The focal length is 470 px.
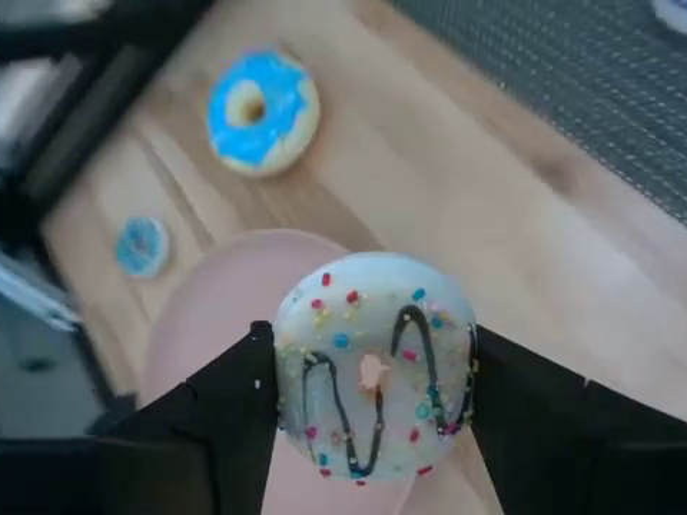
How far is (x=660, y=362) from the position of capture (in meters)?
0.212

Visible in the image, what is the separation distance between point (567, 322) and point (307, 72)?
21.9 centimetres

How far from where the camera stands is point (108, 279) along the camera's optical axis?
0.355 m

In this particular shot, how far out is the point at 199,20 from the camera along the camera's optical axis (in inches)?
13.90

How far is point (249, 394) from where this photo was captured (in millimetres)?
75

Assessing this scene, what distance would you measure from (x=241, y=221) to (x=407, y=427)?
24.3cm

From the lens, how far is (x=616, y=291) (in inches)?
8.77

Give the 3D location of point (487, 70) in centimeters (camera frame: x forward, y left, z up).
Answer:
(26.2, -8.0, 10.4)

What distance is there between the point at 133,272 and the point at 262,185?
116 mm

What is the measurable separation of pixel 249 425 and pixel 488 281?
0.634 ft

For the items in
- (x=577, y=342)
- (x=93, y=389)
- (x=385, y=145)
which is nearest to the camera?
(x=577, y=342)

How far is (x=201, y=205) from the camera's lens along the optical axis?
1.081 ft

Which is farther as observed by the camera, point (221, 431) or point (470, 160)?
point (470, 160)

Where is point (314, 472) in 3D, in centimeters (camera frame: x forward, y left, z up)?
(26.0, 1.7, -12.2)

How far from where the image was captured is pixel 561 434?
67 millimetres

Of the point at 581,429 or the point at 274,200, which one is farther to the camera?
the point at 274,200

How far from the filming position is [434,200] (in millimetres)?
263
